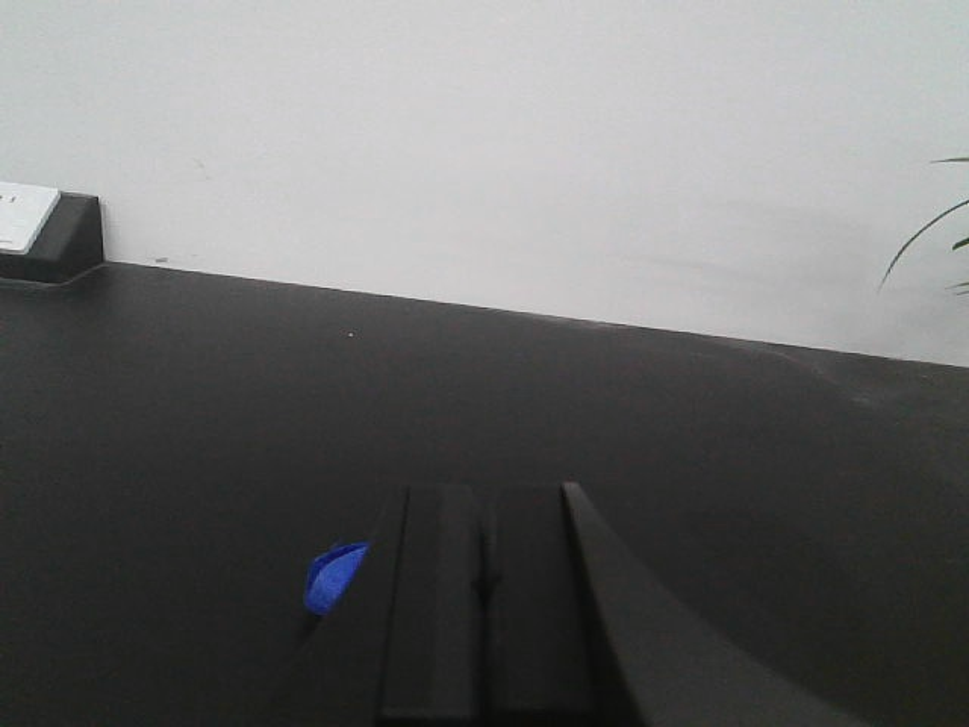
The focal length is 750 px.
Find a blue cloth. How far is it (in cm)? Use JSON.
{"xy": [330, 574], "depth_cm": 35.3}
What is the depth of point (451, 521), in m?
0.105
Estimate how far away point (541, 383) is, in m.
0.657
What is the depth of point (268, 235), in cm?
79.9
